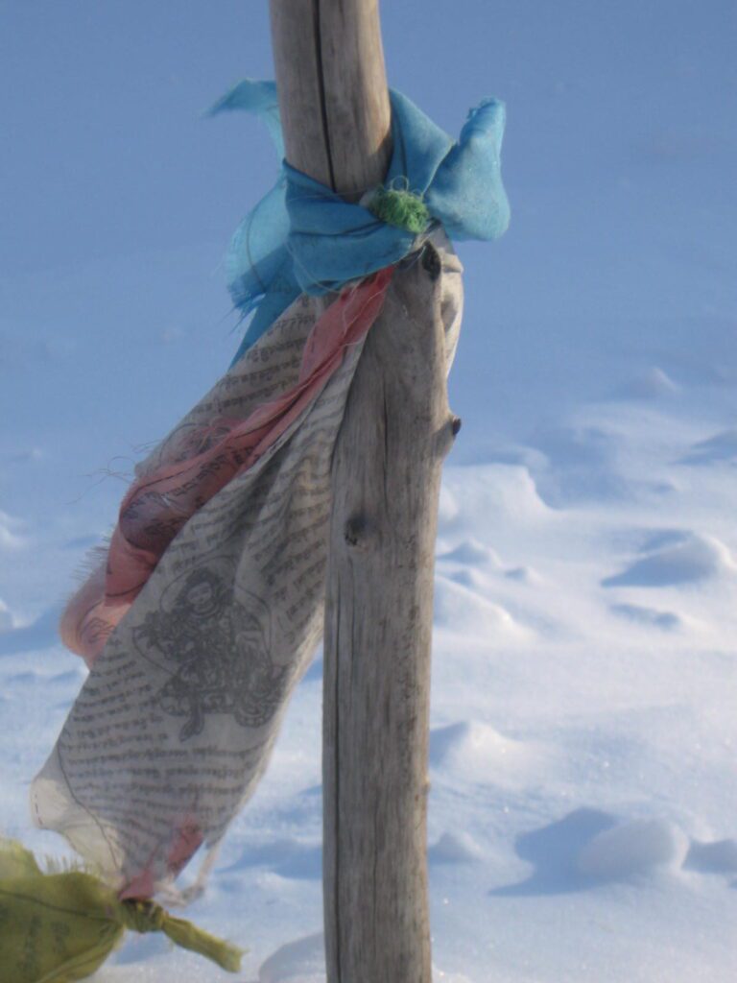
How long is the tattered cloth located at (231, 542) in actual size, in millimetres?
430 mm
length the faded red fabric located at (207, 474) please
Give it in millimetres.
258 mm
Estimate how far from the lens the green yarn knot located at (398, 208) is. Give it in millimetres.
808 mm
